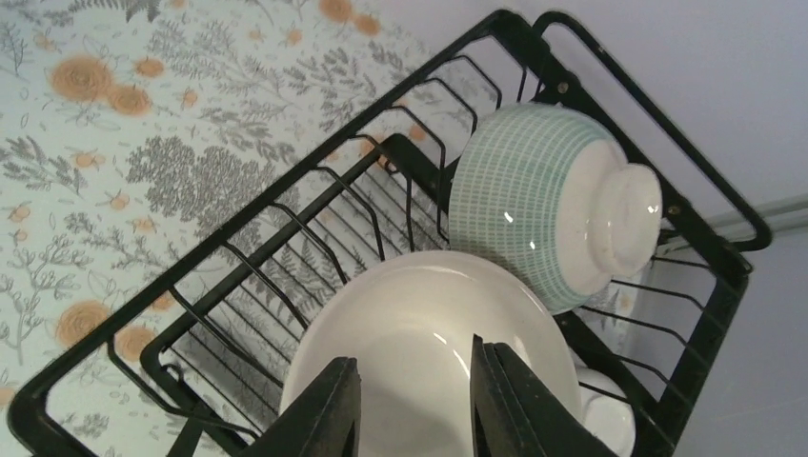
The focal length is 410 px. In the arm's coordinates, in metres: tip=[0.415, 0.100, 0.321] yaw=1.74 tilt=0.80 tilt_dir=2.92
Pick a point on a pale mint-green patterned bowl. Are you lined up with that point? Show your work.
Pale mint-green patterned bowl: pixel (556, 214)
Where the gripper would land if lowered straight down: (294, 357)
Gap right in the image ≈ 0.075 m
Gap up in the image ≈ 0.059 m
Image right, in the arm's axes = (cos(yaw), sin(yaw)) = (cos(1.74), sin(1.74)) = (-0.168, 0.986)
Image up, in the arm's axes = (-sin(yaw), cos(yaw)) = (-0.986, -0.168)
Move = gap right × image right + gap up × image up = 0.075 × (-0.168, 0.986) + 0.059 × (-0.986, -0.168) = (-0.071, 0.064) m
Target = tip + move = (0.415, 0.100) + (-0.071, 0.064) = (0.344, 0.164) m
Length of the move = √((-0.071)² + 0.064²) = 0.096 m
Lined up (within 0.02 m)? 0.096 ≥ 0.02, so no
